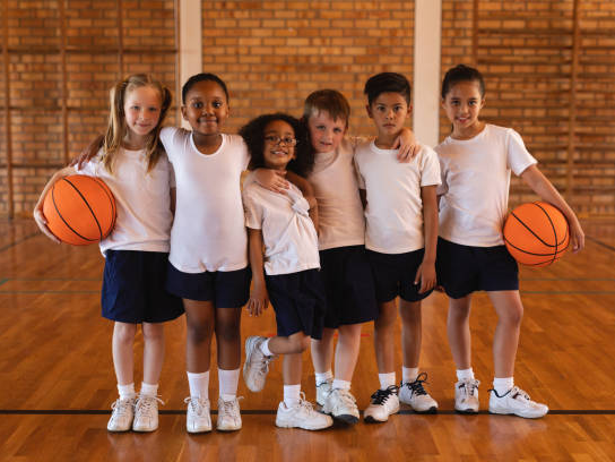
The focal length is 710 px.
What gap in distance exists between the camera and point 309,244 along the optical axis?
245 cm

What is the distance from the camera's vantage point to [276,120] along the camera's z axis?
249cm

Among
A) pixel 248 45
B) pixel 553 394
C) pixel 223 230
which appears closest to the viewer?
pixel 223 230

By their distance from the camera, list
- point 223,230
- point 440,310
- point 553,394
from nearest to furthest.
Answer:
point 223,230
point 553,394
point 440,310

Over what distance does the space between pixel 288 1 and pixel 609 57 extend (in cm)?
384

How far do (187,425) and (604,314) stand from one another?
9.04 ft

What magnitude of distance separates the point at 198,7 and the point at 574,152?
476 centimetres

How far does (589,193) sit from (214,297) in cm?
713

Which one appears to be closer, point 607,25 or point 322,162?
point 322,162

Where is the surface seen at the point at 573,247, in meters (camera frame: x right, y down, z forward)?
(0.98, 0.06, 2.61)

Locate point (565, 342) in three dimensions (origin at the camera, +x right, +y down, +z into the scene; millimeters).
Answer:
(1317, 568, 3621)

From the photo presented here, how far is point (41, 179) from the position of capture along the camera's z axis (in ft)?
27.8

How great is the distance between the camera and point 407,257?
2.59 m

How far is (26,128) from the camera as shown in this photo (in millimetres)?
8396

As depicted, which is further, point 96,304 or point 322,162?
point 96,304

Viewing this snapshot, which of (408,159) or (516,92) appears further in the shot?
(516,92)

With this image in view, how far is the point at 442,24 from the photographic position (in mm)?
8294

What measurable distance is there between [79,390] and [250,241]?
42.5 inches

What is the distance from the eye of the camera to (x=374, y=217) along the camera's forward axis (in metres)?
2.56

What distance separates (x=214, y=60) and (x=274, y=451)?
6669mm

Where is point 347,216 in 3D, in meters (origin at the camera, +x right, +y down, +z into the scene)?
(0.15, -0.05, 2.57)

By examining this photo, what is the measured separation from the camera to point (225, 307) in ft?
8.06

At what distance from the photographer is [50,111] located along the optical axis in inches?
329
